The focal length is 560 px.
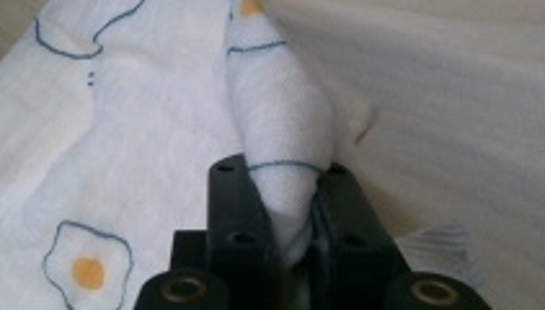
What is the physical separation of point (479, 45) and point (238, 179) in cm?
9.9

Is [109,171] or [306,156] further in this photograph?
[109,171]

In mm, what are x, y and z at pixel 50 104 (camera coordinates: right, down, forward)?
(-66, -15, 161)

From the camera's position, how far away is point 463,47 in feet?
0.54

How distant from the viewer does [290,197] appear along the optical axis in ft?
0.30

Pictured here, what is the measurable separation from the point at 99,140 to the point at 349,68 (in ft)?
0.26

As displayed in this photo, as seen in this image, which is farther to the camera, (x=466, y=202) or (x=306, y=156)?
(x=466, y=202)

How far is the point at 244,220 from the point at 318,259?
1.2 centimetres

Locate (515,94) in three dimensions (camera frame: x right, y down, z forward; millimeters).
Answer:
(63, -16, 153)

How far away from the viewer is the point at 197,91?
0.14m

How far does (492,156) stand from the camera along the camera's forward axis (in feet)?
0.49

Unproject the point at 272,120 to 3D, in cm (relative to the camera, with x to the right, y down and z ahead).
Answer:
(0.0, -0.6, 9.8)

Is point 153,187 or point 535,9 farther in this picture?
point 535,9

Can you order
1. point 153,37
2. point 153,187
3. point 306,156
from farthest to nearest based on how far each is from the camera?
point 153,37
point 153,187
point 306,156

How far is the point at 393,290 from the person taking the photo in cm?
7.0

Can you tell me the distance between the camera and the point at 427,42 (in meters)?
0.17

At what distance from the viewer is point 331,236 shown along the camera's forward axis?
0.258 feet

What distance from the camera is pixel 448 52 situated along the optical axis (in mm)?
166

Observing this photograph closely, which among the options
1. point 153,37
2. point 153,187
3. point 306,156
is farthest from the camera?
point 153,37

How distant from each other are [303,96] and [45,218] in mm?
94

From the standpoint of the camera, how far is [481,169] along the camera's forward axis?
0.493 ft

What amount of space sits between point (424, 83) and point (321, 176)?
80 mm
